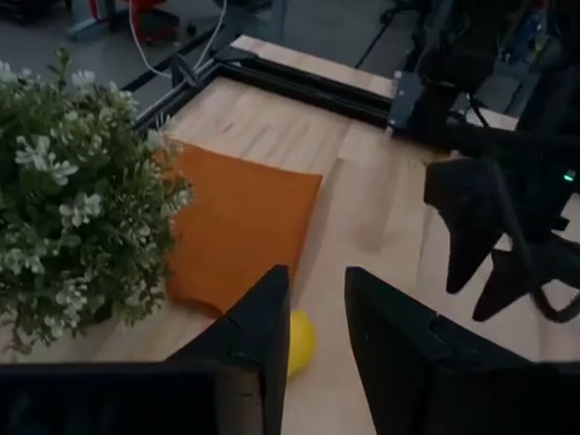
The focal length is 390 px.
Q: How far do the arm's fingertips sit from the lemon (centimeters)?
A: 23.4 cm
